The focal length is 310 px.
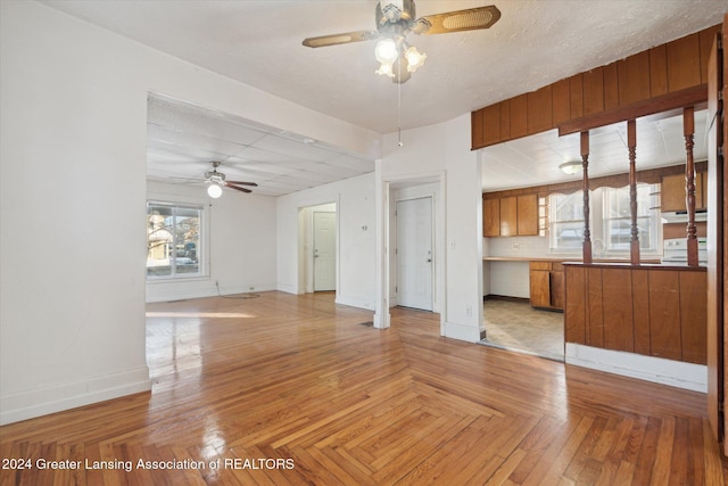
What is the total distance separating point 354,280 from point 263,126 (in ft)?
12.2

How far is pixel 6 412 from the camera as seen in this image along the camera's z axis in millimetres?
1940

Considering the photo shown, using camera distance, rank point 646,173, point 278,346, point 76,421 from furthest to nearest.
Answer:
point 646,173 → point 278,346 → point 76,421

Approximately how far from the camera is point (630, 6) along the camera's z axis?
6.77 feet

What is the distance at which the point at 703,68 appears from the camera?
7.63 feet

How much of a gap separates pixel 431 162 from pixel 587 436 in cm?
321

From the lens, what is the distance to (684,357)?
2465 mm

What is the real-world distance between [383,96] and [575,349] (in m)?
3.20

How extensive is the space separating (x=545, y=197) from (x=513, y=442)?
5541 mm

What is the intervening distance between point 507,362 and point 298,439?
219cm

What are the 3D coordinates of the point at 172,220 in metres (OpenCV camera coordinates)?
(-4.32, -0.51, 6.95)

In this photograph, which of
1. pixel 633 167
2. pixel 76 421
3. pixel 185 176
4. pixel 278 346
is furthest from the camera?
pixel 185 176

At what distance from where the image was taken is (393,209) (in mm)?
5945

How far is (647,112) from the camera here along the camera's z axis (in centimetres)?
266

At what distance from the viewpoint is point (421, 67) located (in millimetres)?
2764

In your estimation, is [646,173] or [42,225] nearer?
[42,225]

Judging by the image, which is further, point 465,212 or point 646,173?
point 646,173

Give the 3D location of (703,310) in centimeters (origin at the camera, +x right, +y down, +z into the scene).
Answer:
(265, 52, 241)

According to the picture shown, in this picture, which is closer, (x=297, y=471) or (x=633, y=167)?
(x=297, y=471)

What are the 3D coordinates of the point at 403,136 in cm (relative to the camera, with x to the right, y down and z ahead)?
(55, -150, 433)

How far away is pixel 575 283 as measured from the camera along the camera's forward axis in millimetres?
3059

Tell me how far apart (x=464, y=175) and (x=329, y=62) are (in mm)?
2070

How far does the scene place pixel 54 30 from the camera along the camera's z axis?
2.13 metres
